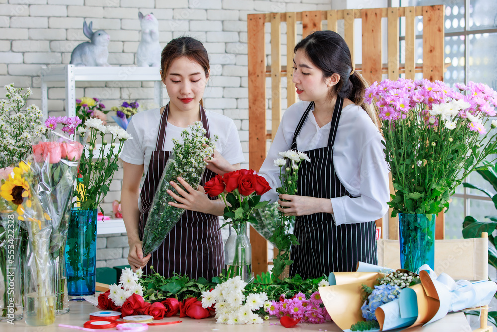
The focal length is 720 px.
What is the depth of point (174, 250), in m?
2.380
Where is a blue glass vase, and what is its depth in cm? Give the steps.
Location: (81, 253)
Edges: (79, 300), (83, 209)
Apparent span = sqrt((83 - 79)^2 + (300 - 209)^2) = 91 px
Physical span: about 27.4 cm
Distance from the camera = focal length * physical span / apparent span = 720 * 27.4 / 91 = 216.8 cm
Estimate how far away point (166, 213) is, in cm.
215.5
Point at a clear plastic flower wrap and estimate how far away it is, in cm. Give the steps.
Location: (175, 168)
Edges: (144, 254), (201, 123)
Apparent span = sqrt((201 - 144)^2 + (254 - 123)^2) = 143 px
Physical span: about 42.3 cm
Distance from the camera = focal length * physical span / apparent span = 720 * 42.3 / 143 = 213.0 cm
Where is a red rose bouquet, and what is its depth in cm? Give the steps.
Location: (238, 215)
Edges: (238, 170), (243, 279)
Apparent span = sqrt((243 - 238)^2 + (279 - 170)^2) = 109 px
Physical span: about 30.6 cm
Distance from the camera = focal length * physical span / apparent span = 720 * 30.6 / 109 = 202.1 cm
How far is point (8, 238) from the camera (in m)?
1.926
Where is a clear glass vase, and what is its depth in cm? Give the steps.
Location: (40, 279)
Edges: (36, 222), (40, 325)
Apparent span = sqrt((40 - 36)^2 + (325 - 222)^2) = 103 px
Physical span: about 27.0 cm
Distance from the camera = focal length * physical span / apparent span = 720 * 27.0 / 103 = 188.7 cm
